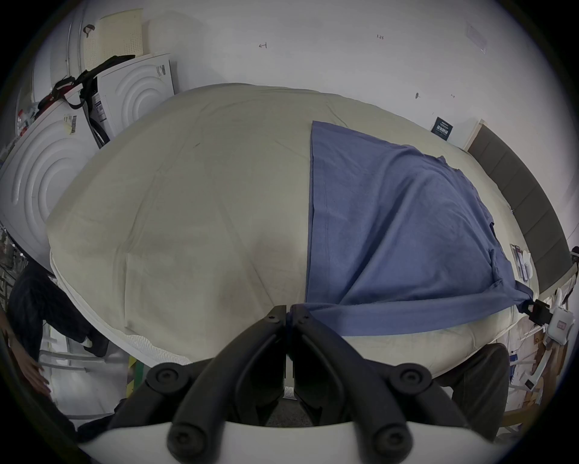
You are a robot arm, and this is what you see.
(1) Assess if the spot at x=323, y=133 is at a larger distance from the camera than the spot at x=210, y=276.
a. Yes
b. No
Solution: a
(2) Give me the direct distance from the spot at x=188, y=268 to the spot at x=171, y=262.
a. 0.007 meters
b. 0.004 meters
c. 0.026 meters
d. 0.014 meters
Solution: c
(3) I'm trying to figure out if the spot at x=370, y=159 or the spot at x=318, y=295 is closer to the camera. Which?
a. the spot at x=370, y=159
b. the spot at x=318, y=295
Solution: b
